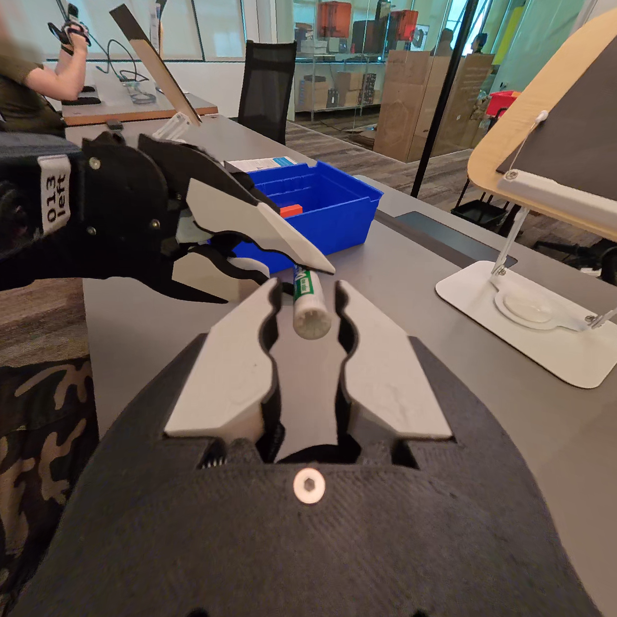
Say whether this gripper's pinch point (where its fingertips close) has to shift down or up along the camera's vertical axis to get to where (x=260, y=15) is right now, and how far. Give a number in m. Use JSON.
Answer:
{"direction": "up", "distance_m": 4.355}

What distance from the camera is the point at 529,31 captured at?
3123mm

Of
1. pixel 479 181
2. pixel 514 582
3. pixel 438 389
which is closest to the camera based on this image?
pixel 514 582

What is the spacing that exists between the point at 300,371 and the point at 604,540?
0.295 metres

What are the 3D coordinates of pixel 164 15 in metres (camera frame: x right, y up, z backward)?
(-1.941, 3.937, -3.479)

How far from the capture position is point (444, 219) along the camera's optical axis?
0.613m

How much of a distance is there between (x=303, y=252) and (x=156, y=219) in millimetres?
92

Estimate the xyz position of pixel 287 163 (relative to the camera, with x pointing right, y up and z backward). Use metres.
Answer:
(-0.076, 0.521, -0.930)

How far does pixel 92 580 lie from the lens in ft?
0.127

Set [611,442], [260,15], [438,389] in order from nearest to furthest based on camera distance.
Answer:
[438,389], [611,442], [260,15]

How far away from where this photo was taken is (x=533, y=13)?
120.47 inches

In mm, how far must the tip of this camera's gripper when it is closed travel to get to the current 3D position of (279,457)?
188

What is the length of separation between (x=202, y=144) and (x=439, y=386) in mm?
1308

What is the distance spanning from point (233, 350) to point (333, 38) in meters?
5.954

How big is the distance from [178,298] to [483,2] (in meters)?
5.702

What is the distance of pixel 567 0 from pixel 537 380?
15.999 ft

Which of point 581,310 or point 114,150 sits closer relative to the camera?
point 114,150

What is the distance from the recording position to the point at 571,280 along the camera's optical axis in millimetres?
457

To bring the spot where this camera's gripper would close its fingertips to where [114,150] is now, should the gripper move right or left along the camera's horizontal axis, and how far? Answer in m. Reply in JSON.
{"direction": "left", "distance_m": 0.107}

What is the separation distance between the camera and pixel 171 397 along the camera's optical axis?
7.1 cm

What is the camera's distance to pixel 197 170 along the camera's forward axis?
0.148m

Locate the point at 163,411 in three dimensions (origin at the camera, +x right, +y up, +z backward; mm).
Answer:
(-38, -27, -67)

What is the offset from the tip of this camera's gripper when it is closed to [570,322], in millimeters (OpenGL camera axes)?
(378, -35, -222)

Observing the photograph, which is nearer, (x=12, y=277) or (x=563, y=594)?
(x=563, y=594)

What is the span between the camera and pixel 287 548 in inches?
1.65

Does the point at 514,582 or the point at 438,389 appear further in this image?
the point at 438,389

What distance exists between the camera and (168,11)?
3.478 metres
